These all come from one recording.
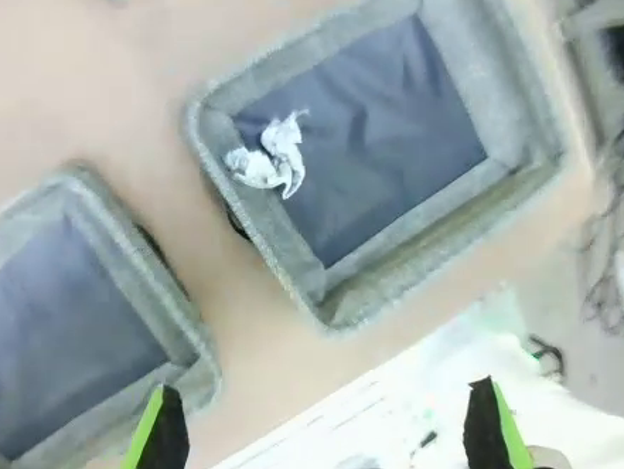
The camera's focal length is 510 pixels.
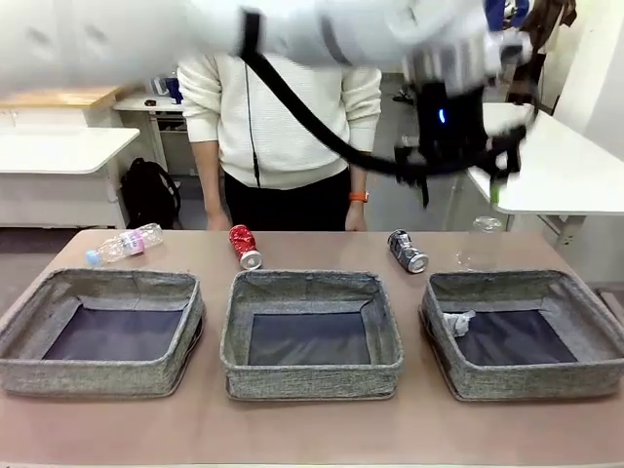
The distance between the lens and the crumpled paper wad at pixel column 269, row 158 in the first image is four hundred twenty-one millimetres.
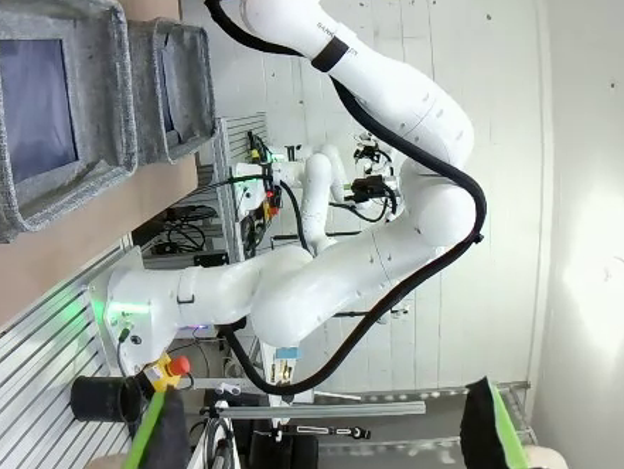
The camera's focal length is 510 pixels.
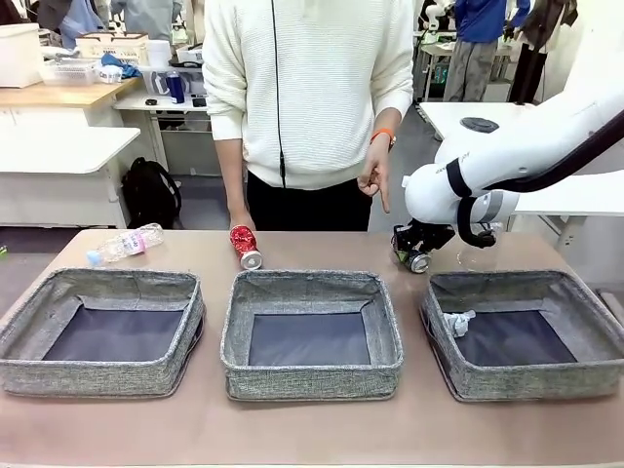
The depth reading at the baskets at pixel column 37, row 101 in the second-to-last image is five hundred nine millimetres.
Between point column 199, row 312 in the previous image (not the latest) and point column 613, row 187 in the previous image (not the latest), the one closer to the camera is point column 199, row 312 in the previous image (not the latest).
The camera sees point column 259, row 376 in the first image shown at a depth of four hundred seventy-nine millimetres.
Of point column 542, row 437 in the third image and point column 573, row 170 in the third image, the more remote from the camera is point column 542, row 437 in the third image.
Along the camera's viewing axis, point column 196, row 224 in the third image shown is two thousand four hundred fifty-eight millimetres out.
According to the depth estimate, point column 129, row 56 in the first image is three hundred ninety millimetres from the camera.
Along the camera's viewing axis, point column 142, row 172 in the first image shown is four hundred twelve millimetres out.
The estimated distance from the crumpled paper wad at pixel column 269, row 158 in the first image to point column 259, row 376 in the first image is two hundred eight millimetres.
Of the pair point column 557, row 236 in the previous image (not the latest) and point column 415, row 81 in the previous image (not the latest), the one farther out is point column 557, row 236 in the previous image (not the latest).
